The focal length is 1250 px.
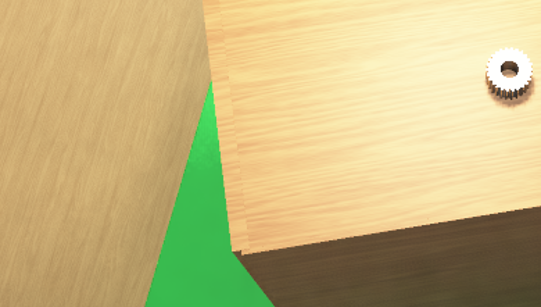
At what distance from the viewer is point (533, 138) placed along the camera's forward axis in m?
0.94

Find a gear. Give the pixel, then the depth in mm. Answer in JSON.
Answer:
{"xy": [513, 64], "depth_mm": 948}

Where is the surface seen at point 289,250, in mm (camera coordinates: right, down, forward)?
(14, 74, 958)

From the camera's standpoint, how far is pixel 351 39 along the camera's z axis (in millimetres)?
987

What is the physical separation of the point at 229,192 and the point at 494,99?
0.709ft

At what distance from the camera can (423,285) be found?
1172 millimetres

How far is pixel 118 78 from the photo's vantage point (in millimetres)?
2355

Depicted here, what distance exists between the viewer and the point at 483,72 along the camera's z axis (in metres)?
0.96

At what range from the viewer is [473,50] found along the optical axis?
3.185 feet

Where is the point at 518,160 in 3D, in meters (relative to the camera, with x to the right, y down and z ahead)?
(0.188, 0.006, 0.941)

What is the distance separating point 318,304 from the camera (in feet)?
3.91

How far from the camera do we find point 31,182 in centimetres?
232.0
